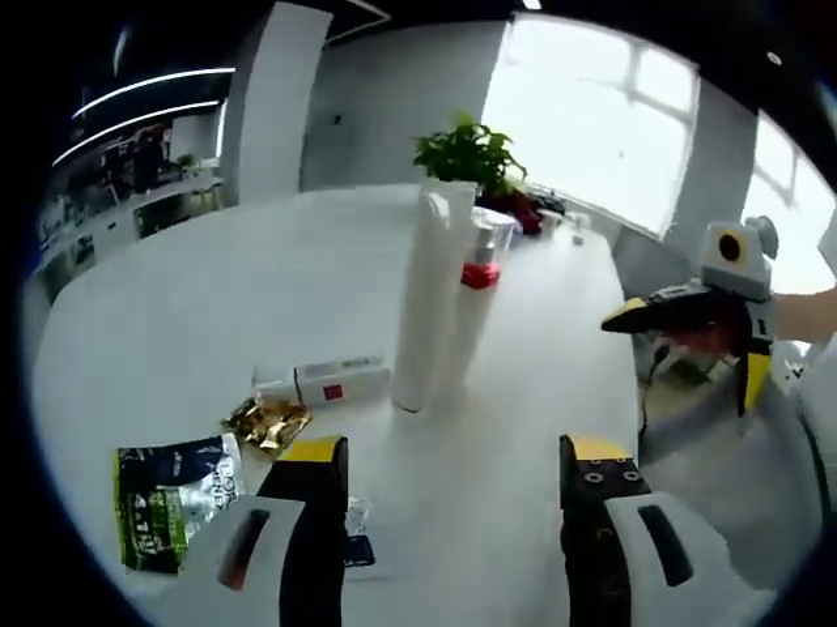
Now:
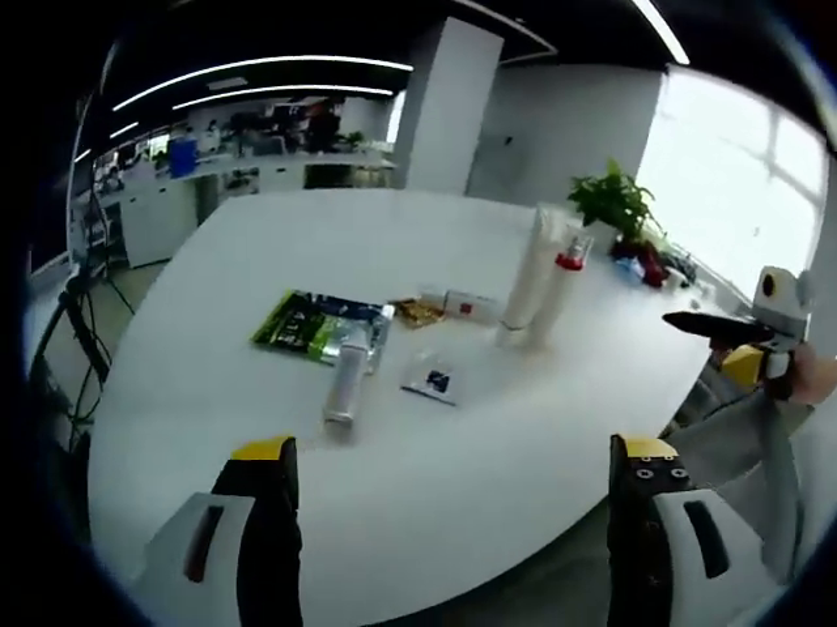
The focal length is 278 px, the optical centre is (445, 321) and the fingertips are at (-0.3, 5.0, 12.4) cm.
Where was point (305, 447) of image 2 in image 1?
out of view
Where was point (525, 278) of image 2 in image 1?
[417, 318]
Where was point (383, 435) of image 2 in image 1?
out of view
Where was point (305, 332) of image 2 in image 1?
[158, 530]
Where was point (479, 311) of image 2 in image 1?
[354, 387]
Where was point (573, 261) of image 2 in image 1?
[486, 272]
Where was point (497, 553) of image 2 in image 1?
out of view
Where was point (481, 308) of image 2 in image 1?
[356, 381]
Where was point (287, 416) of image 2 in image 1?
out of view
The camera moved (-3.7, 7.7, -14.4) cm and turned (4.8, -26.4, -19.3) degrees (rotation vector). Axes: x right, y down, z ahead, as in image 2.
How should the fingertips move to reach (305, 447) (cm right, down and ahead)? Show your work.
In image 1: out of view, so can't triangulate
Estimated depth: about 19.1 cm
Right of the camera: about -11.6 cm
Down from the camera: about 10.4 cm
Offset = (right, down, depth) - fingertips = (-11.6, 10.4, 19.1) - (-0.3, 5.0, 12.4) = (-11.3, 5.4, 6.7) cm
Between the fingers? no
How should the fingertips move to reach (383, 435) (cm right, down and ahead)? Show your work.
In image 1: out of view, so can't triangulate
Estimated depth: about 22.1 cm
Right of the camera: about -5.3 cm
Down from the camera: about 9.8 cm
Offset = (right, down, depth) - fingertips = (-5.3, 9.8, 22.1) - (-0.3, 5.0, 12.4) = (-5.0, 4.8, 9.7) cm
Between the fingers? no
